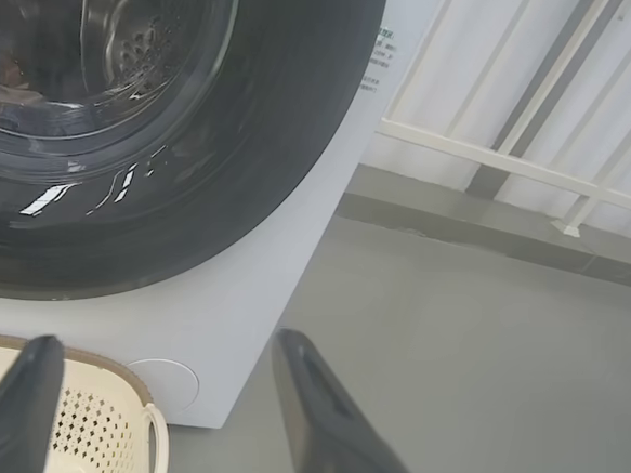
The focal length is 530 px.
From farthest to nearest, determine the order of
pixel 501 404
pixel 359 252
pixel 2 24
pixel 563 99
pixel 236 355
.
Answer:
pixel 563 99 > pixel 359 252 > pixel 501 404 > pixel 236 355 > pixel 2 24

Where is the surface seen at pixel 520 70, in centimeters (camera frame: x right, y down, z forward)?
(49.8, -41.2, 149.1)

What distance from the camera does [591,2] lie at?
1.447 meters

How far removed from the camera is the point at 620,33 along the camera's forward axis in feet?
4.996

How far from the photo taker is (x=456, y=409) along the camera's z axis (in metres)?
0.891

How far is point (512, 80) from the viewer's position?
1497 millimetres

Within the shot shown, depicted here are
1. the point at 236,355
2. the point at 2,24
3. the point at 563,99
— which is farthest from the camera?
the point at 563,99

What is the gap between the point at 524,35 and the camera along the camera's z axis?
143.6 cm

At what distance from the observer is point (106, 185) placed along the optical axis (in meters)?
0.389

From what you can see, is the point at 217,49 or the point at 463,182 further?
the point at 463,182

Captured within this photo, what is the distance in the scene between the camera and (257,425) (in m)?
0.666

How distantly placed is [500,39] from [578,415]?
86.4 cm

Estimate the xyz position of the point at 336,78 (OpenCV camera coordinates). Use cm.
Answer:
(1.3, -10.6, 37.4)

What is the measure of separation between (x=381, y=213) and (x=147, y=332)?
1.013m

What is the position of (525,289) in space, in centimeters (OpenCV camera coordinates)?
(50.3, 13.6, 145.8)

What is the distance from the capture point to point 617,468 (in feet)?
3.121

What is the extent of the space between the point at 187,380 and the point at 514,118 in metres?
1.292

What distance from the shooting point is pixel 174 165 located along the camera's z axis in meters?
0.389

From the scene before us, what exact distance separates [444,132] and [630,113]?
1.734 ft

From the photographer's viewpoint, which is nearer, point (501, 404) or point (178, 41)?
point (178, 41)

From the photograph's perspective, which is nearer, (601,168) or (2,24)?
(2,24)

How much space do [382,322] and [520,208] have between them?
945mm

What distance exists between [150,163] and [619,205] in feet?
5.445
